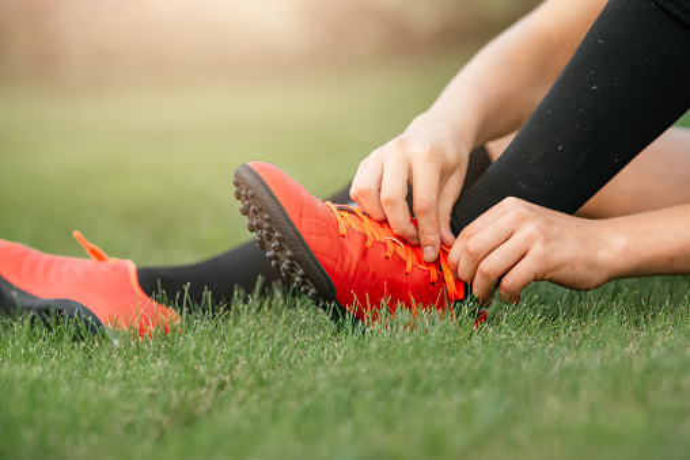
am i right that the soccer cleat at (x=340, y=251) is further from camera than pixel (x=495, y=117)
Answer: No.
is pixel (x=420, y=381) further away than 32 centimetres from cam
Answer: Yes.
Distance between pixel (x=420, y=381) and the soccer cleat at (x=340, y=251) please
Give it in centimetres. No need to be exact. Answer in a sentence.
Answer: Measured in 3D, the distance from pixel (x=420, y=381) to the soccer cleat at (x=340, y=251) is 19 centimetres.
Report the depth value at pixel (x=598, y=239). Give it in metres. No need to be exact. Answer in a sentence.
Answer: Pixel (x=598, y=239) appears at a camera distance of 0.90 metres.
